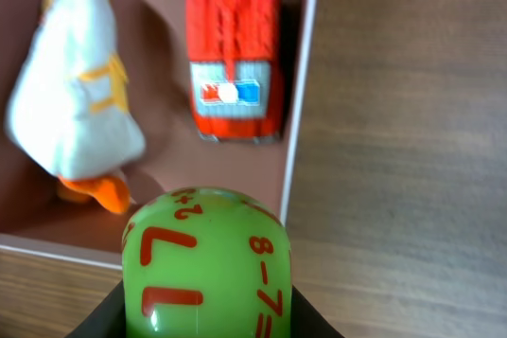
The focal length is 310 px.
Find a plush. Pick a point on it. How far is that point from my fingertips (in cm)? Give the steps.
Where the fingertips would meet: pixel (211, 282), depth ≈ 9.5 cm
Plush: pixel (70, 124), depth ≈ 18.1 cm
Ahead = object depth − fingertip depth = 18.1 − 9.5 = 8.6 cm
Right of the fingertips ≈ -8.4 cm
Down from the fingertips ≈ -6.1 cm
Total distance = √(ahead² + right² + down²) = √(8.6² + (-8.4)² + (-6.1)²) = 13.5 cm
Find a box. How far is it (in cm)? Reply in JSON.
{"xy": [22, 222], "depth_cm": 22.3}
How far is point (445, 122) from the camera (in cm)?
20.8
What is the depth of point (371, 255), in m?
0.241
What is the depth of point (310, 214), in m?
0.242
